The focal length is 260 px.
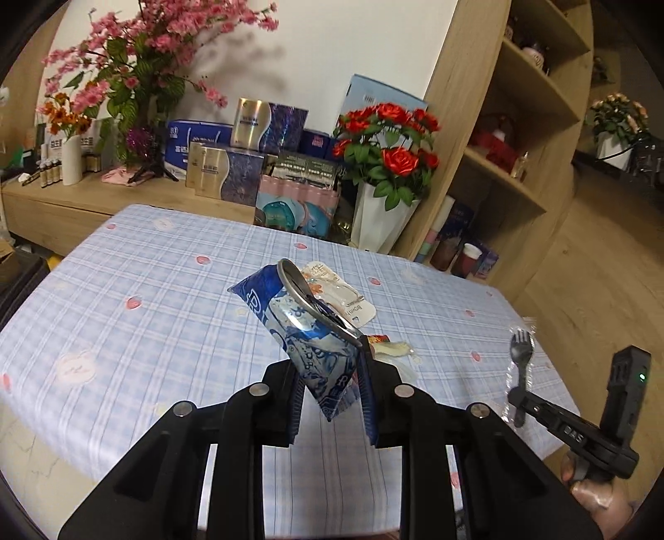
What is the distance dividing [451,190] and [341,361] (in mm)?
1016

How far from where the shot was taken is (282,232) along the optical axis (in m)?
0.609

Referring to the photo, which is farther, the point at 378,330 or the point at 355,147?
the point at 355,147

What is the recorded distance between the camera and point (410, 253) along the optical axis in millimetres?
687

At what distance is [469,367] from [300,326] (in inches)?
17.29

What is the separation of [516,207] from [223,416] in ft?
3.382

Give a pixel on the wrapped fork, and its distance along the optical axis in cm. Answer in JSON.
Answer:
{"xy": [520, 366], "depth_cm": 20.0}

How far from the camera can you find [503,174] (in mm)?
536

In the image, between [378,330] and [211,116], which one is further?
[211,116]

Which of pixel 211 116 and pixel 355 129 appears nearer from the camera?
pixel 355 129

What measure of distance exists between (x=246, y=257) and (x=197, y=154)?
46.5 cm

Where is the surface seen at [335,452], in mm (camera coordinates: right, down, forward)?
(5, 193, 232)

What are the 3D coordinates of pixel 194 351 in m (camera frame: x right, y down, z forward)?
(-0.170, 0.094, 0.280)

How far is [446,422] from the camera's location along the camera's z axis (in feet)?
0.202

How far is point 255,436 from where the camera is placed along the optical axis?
0.186ft

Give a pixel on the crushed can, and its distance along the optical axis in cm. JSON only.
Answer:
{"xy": [309, 332], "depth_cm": 9.5}

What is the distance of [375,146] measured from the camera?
1.722 ft

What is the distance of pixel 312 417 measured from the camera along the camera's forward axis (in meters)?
0.262

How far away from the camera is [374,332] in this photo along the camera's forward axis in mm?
416
